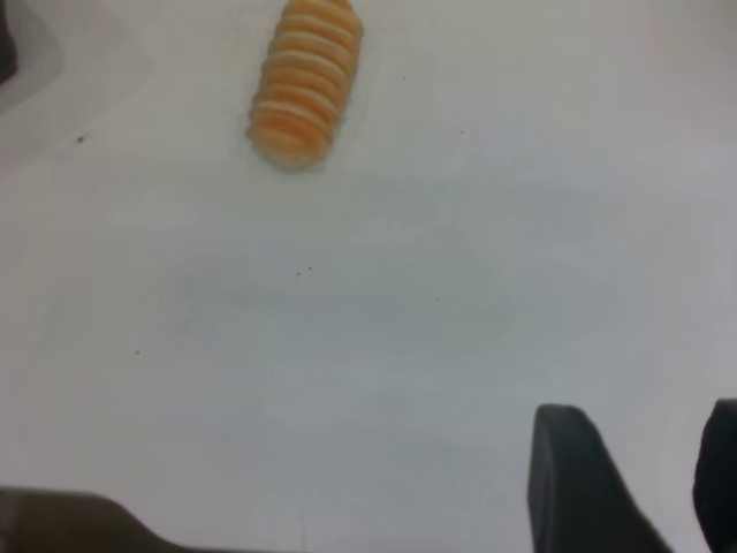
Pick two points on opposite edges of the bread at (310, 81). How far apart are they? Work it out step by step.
Real span ≈ 6.4 cm
Opposite edges: (261, 68), (349, 93)
Apparent span = √((349 − 261)² + (93 − 68)²) = 91 px
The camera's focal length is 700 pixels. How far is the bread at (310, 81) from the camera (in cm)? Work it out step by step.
Depth = focal length × real span / apparent span = 700 × 6.4 / 91 = 49.2 cm
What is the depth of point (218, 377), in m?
0.437
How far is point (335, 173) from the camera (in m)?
0.503
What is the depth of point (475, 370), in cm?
44.1
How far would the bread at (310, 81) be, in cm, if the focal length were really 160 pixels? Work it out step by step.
Depth = focal length × real span / apparent span = 160 × 6.4 / 91 = 11.3 cm
